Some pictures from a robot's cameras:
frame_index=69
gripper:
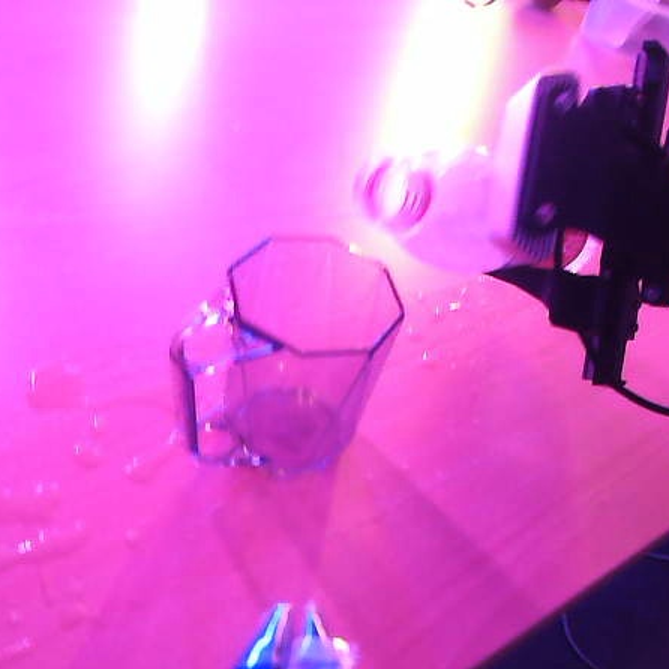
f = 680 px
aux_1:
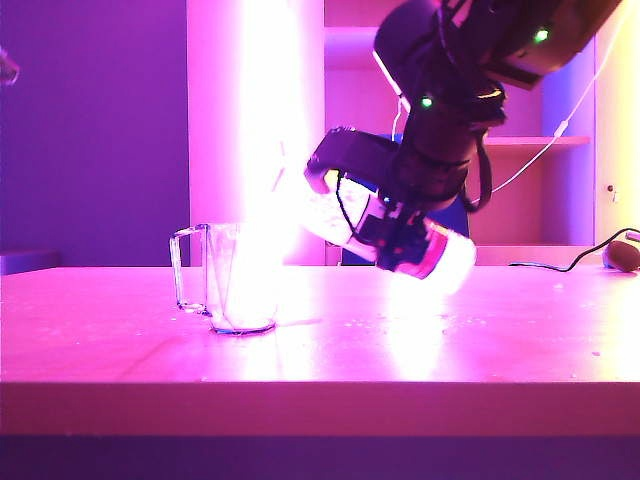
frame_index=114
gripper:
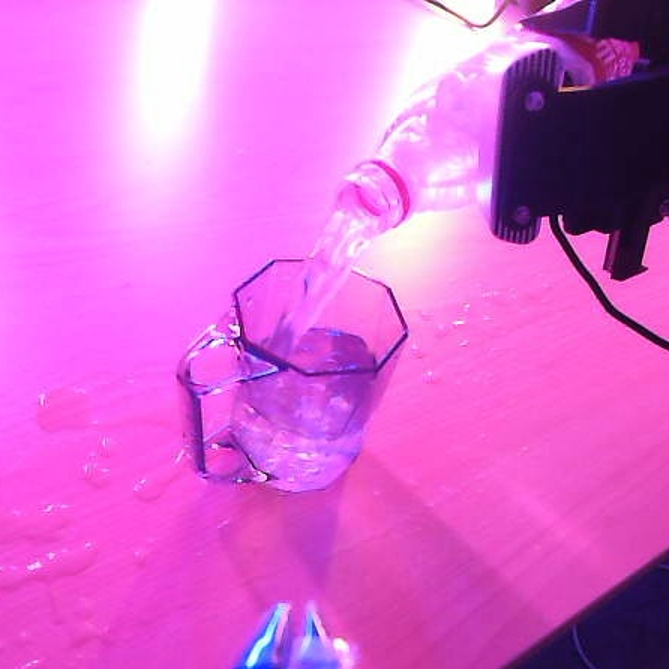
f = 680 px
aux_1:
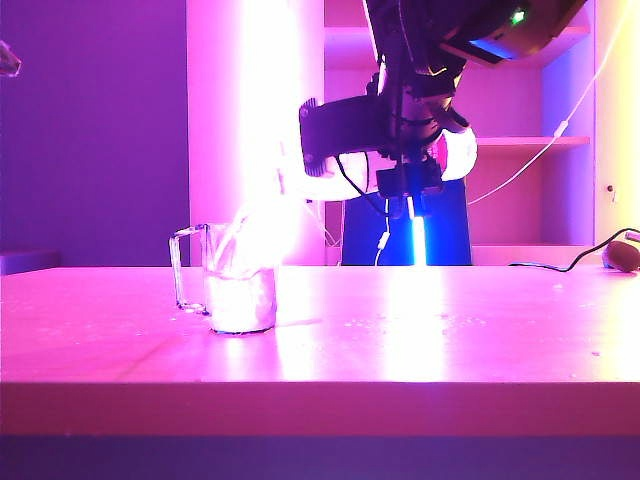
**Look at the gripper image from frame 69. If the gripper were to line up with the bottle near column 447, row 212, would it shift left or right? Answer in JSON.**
{"value": "right"}

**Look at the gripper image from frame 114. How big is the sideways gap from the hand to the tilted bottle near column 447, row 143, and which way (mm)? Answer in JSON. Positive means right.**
{"right_mm": 44}

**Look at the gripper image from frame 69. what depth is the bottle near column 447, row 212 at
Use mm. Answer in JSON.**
{"value_mm": 311}

